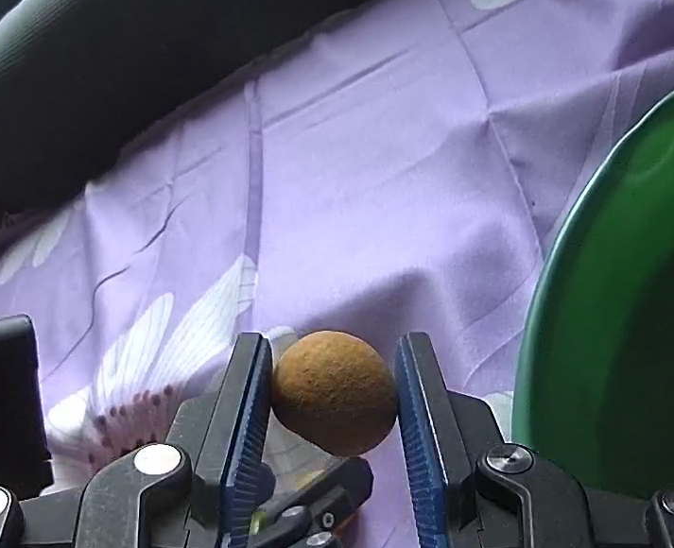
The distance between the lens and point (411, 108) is 34.1 cm.
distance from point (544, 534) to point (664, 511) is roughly 1.8 cm
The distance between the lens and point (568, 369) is 14.9 cm.
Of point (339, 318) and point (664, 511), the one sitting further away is point (339, 318).
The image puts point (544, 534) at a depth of 6.6 cm.
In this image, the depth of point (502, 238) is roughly 24.9 cm.
